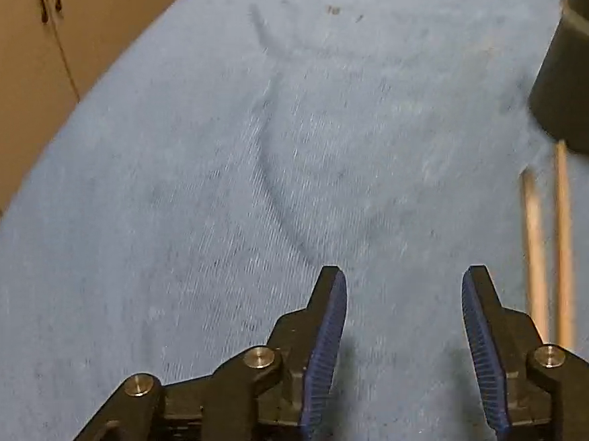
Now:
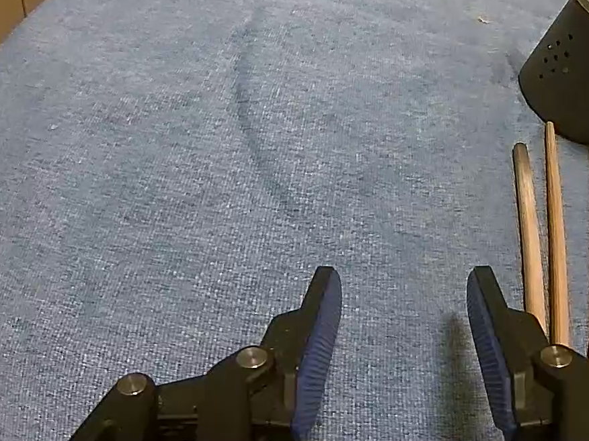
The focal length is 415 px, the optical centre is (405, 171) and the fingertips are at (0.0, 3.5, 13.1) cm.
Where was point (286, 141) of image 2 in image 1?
[303, 198]
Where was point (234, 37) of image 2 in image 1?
[256, 108]
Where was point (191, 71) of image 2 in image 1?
[220, 145]
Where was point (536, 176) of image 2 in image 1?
[543, 199]
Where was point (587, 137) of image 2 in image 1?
out of view
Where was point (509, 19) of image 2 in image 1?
[520, 45]
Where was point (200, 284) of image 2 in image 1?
[235, 324]
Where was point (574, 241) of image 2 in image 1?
[584, 256]
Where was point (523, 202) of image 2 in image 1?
[529, 226]
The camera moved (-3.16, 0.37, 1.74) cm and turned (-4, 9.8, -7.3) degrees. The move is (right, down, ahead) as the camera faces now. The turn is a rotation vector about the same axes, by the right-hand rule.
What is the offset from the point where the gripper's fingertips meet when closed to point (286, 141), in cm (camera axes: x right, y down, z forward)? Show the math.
Match in image 1: (303, 198)
Lens distortion: small
With the camera's turn undone = (303, 198) rotated by (4, -9.8, 7.3) degrees = (223, 151)
Shift in x = 223 - 286 = -63 px
Pixels from centre = 223 - 405 = -182 px
Depth = (focal length * move right - pixels from centre * move ahead) / shift = (415 * (-3.16) - (-182) * 1.74) / (-63) = (-1311.4 - (-316.68)) / (-63) = -994.72 / (-63) = 15.8 cm
Right of the camera: about -4.7 cm
Down from the camera: about -1.2 cm
From the fingertips = (right, down, depth) - fingertips = (-4.7, -1.2, 15.8) - (0.0, 3.5, 13.1) = (-4.7, -4.7, 2.7) cm
Between the fingers? no
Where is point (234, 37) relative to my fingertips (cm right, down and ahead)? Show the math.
Match in image 1: (256, 108)
Lens distortion: too large to triangulate
Depth: about 19.4 cm
Right of the camera: about -8.9 cm
Down from the camera: about -7.0 cm
From the fingertips = (right, down, depth) - fingertips = (-8.9, -7.0, 19.4) - (0.0, 3.5, 13.1) = (-8.9, -10.5, 6.3) cm
Between the fingers? no
